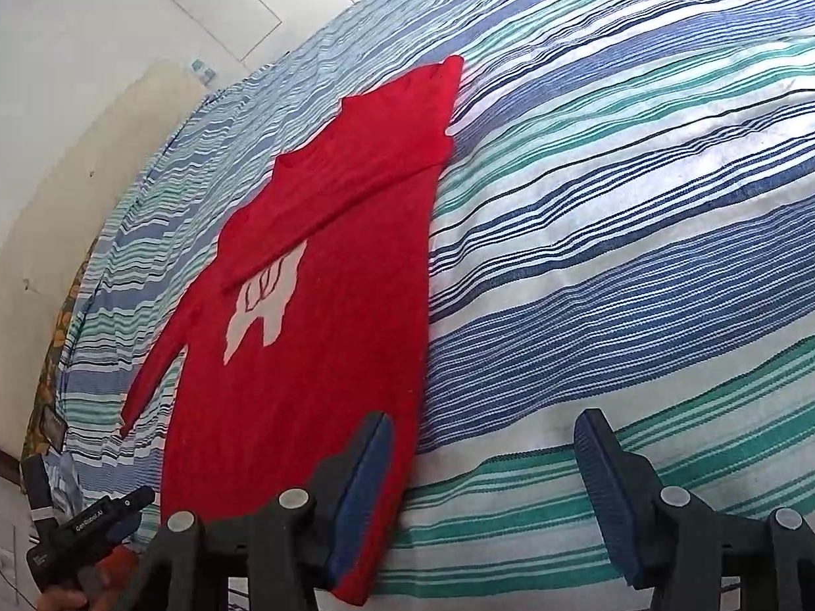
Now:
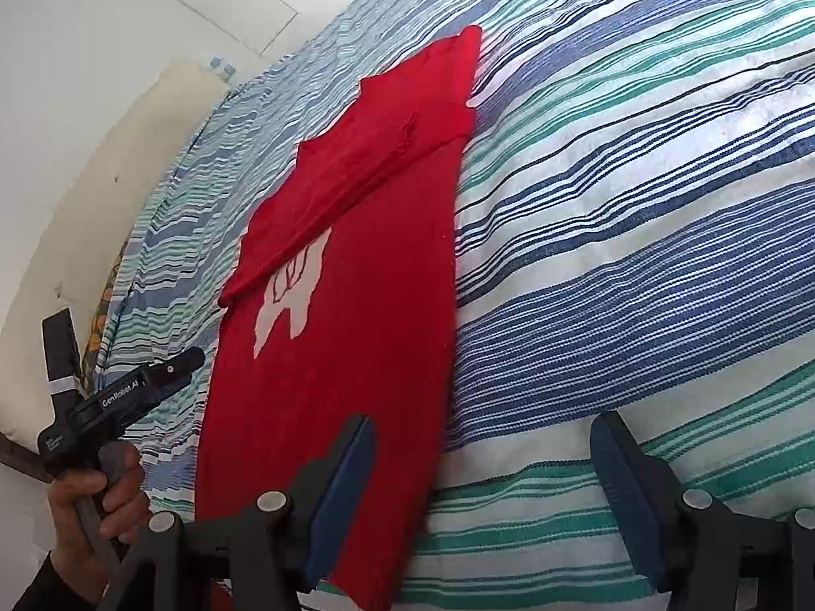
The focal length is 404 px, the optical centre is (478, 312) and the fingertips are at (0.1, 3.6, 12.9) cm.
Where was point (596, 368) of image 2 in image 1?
[554, 377]
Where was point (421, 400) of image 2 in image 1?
[396, 409]
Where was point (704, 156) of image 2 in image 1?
[660, 196]
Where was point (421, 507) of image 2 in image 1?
[397, 504]
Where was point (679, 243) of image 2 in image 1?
[632, 270]
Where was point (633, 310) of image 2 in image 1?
[589, 326]
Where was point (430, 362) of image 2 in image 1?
[403, 374]
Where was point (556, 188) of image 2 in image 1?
[525, 218]
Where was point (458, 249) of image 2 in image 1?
[431, 270]
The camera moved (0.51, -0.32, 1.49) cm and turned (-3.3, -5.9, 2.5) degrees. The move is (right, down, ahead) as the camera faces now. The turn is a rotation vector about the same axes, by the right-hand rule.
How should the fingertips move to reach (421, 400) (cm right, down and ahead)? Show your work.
In image 1: (396, 409)
Lens distortion: too large to triangulate
Depth by eye: about 15.4 cm
Right of the camera = (x - centre x) * depth / focal length = (421 - 478) * 15.4 / 404 = -2.2 cm
Down from the camera = (y - centre y) * depth / focal length = (400 - 312) * 15.4 / 404 = 3.4 cm
From the fingertips = (right, down, depth) - fingertips = (-2.2, 3.4, 15.4) - (0.1, 3.6, 12.9) = (-2.3, -0.2, 2.5) cm
Would the fingertips close on that exact spot? no
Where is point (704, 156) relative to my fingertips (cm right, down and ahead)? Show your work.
In image 1: (660, 196)
Lens distortion: too large to triangulate
Depth by eye: about 11.5 cm
Right of the camera: about 7.7 cm
Down from the camera: about -5.3 cm
From the fingertips = (right, down, depth) - fingertips = (7.7, -5.3, 11.5) - (0.1, 3.6, 12.9) = (7.6, -8.9, -1.4) cm
Would the fingertips close on that exact spot? no
